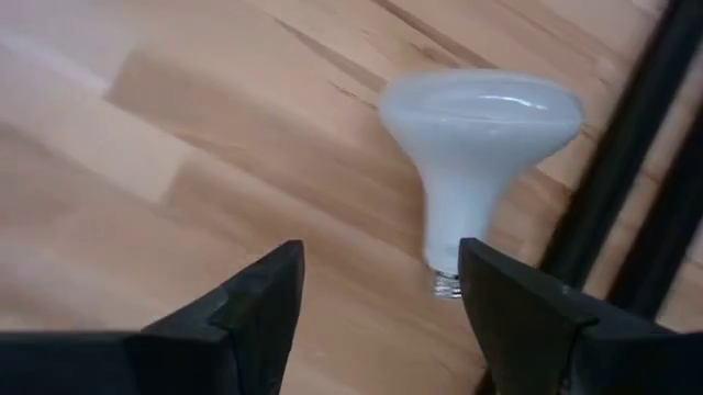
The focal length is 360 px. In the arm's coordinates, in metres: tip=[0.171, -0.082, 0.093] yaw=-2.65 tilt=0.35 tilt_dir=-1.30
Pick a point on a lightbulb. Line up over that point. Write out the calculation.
Lightbulb: pixel (472, 154)
Where the gripper would land: (356, 224)
Offset right in the image ≈ 0.052 m
Offset up in the image ≈ 0.038 m
Image right, in the arm's axes = (cos(yaw), sin(yaw)) = (cos(-2.65), sin(-2.65)) = (-0.882, -0.472)
Image up, in the arm's axes = (-sin(yaw), cos(yaw)) = (0.472, -0.882)
Move = offset right × image right + offset up × image up = 0.052 × (-0.882, -0.472) + 0.038 × (0.472, -0.882) = (-0.028, -0.058) m
Target = tip + move = (0.171, -0.082) + (-0.028, -0.058) = (0.143, -0.140) m
Length of the move = √((-0.028)² + (-0.058)²) = 0.064 m
Lined up already (within 0.02 m)? 0.064 ≥ 0.02, so no
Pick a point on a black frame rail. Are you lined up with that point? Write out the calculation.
Black frame rail: pixel (676, 195)
Where the gripper would land: (356, 224)
Offset right in the image ≈ 0.192 m
Offset up in the image ≈ 0.017 m
Image right, in the arm's axes = (cos(yaw), sin(yaw)) = (cos(-2.65), sin(-2.65)) = (-0.882, -0.472)
Image up, in the arm's axes = (-sin(yaw), cos(yaw)) = (0.472, -0.882)
Move = offset right × image right + offset up × image up = 0.192 × (-0.882, -0.472) + 0.017 × (0.472, -0.882) = (-0.161, -0.106) m
Target = tip + move = (0.171, -0.082) + (-0.161, -0.106) = (0.010, -0.188) m
Length of the move = √((-0.161)² + (-0.106)²) = 0.193 m
Lined up (within 0.02 m)? 0.193 ≥ 0.02, so no
